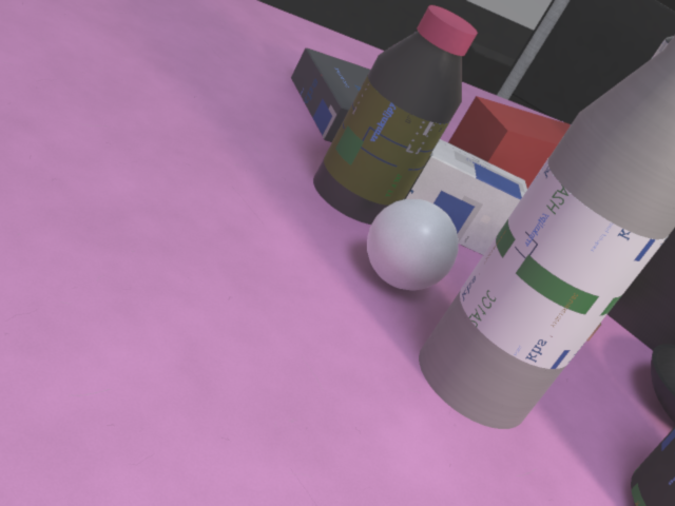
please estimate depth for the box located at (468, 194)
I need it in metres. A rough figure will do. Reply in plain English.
Relative to the camera, the box located at (468, 194) sits at a depth of 0.55 metres.

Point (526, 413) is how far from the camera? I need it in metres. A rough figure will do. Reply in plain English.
Point (526, 413) lies at roughly 0.43 metres from the camera.

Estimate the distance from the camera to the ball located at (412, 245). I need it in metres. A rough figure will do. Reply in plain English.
In this image, the depth of the ball located at (412, 245) is roughly 0.46 metres.

